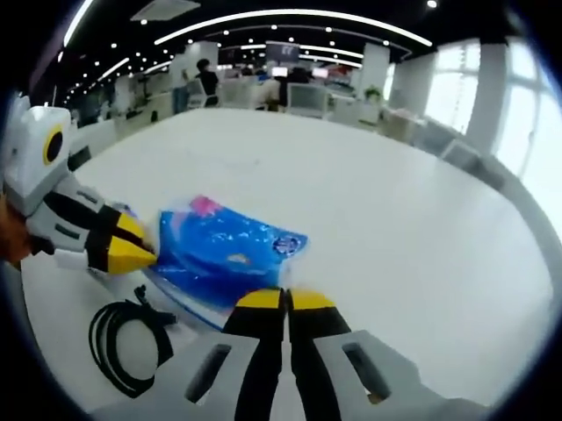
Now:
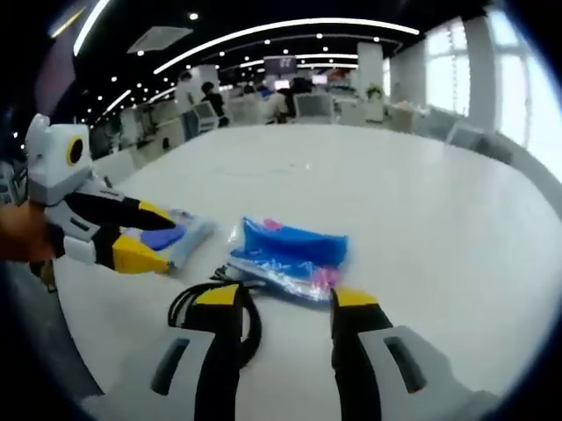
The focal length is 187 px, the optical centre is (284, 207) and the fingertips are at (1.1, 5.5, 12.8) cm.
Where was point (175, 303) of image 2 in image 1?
[96, 318]
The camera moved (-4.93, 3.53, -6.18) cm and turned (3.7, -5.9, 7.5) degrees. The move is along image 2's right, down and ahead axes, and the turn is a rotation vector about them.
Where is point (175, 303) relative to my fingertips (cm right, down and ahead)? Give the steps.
In image 1: (96, 318)
Lens distortion: too large to triangulate
Depth ≈ 17.2 cm
Right of the camera ≈ -13.0 cm
Down from the camera ≈ 11.4 cm
From the fingertips = (right, down, depth) − fingertips = (-13.0, 11.4, 17.2) − (1.1, 5.5, 12.8) = (-14.1, 5.9, 4.4) cm
Between the fingers? no
